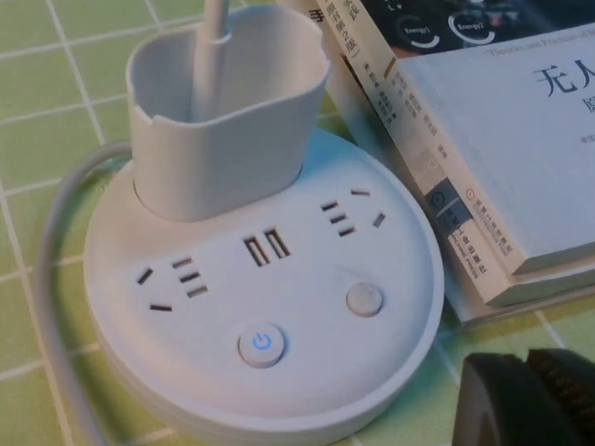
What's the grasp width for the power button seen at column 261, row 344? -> around 1.6 cm
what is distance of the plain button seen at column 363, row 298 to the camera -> around 27.2 cm
